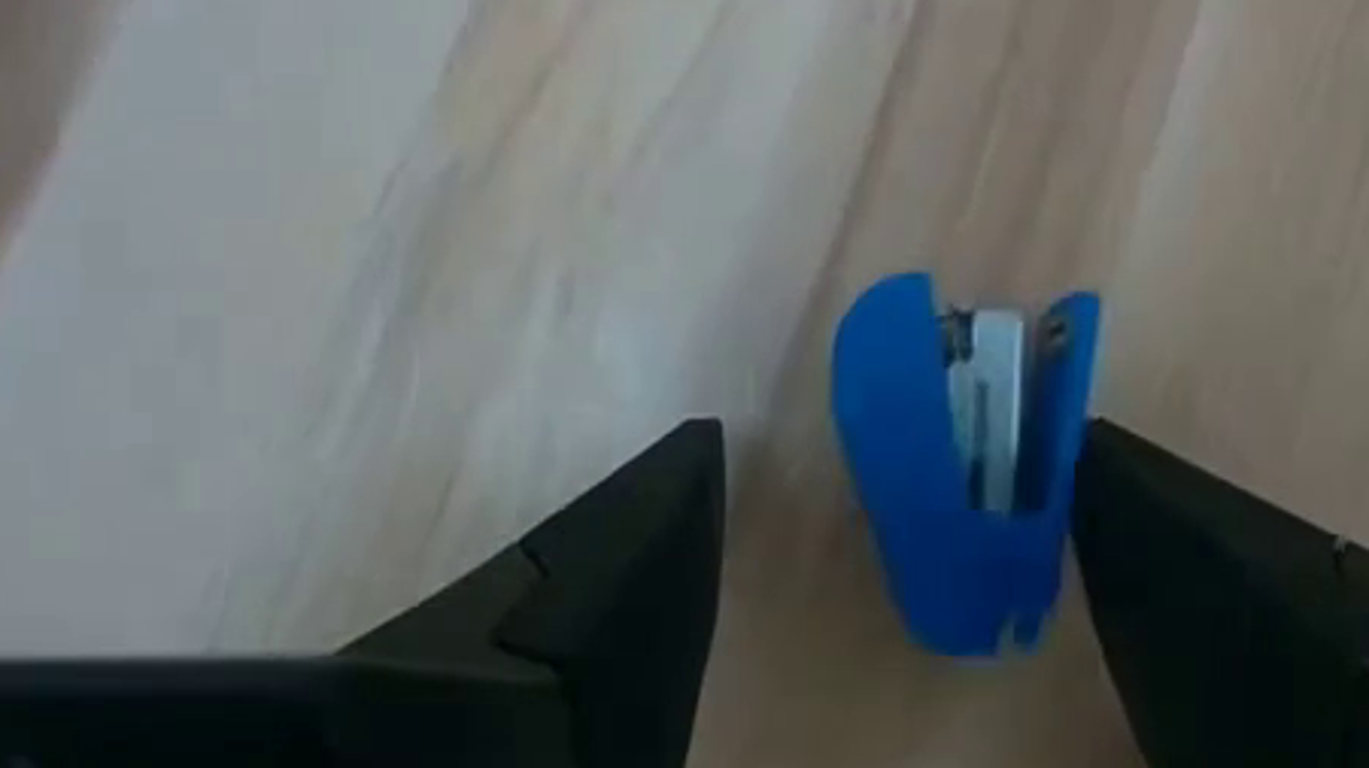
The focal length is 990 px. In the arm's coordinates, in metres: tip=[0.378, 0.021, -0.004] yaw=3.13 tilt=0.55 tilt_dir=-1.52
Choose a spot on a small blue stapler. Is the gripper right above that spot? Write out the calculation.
Small blue stapler: pixel (945, 462)
Going straight down, the gripper lands at: (904, 461)
Offset right in the picture: about 0.003 m
Offset up in the picture: about -0.001 m
Picture right, in the arm's axes = (cos(yaw), sin(yaw)) = (cos(3.13), sin(3.13)) = (-1.000, 0.012)
Picture up, in the arm's axes = (-sin(yaw), cos(yaw)) = (-0.012, -1.000)
Move = offset right * picture right + offset up * picture up = 0.003 * (-1.000, 0.012) + (-0.001) * (-0.012, -1.000) = (-0.003, 0.001) m
New position = tip + move = (0.378, 0.021) + (-0.003, 0.001) = (0.375, 0.022) m
Distance to move = sqrt((-0.003)^2 + 0.001^2) = 0.003 m
Lined up (within 0.02 m)? 0.003 < 0.02, so yes
